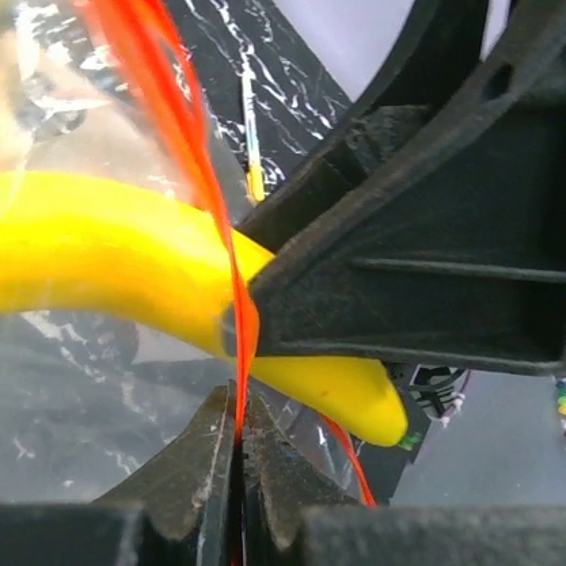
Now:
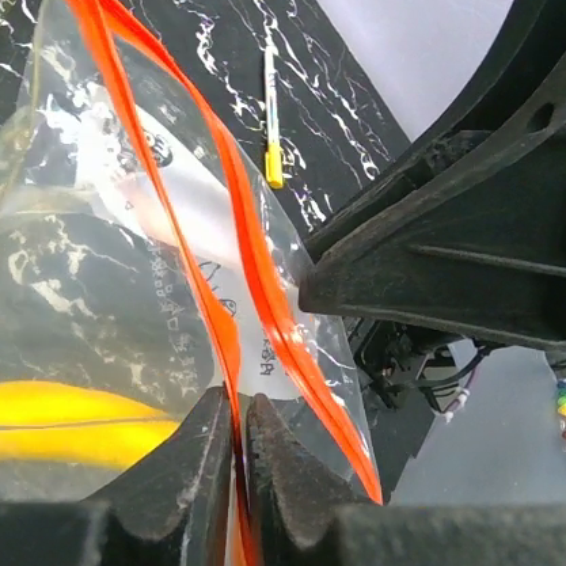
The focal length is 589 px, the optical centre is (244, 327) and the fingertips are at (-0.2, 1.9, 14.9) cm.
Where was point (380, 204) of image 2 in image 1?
[305, 204]
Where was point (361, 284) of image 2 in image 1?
[299, 314]
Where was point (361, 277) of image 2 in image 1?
[298, 305]
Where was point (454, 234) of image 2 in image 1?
[406, 241]
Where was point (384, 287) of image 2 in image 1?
[329, 315]
